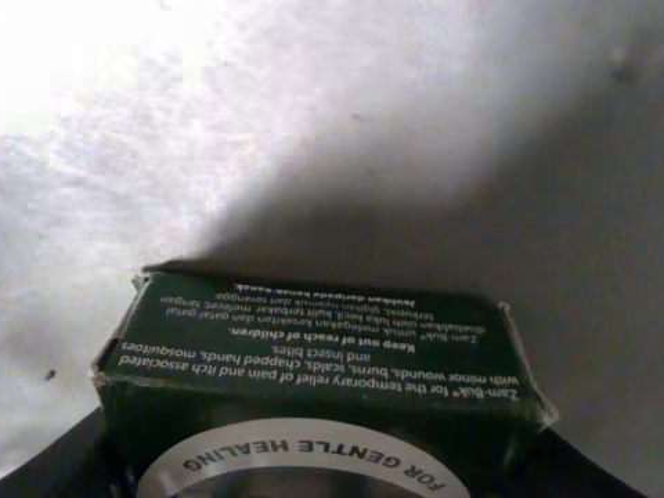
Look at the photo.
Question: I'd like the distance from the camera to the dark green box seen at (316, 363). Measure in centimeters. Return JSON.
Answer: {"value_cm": 6.6}

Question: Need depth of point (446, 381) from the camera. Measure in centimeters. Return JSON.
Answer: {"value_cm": 6.6}

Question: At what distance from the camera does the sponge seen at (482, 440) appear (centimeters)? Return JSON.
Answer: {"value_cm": null}

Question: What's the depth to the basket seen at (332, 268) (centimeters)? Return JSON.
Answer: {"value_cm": null}

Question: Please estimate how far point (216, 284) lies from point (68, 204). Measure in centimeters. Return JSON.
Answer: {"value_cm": 2.6}

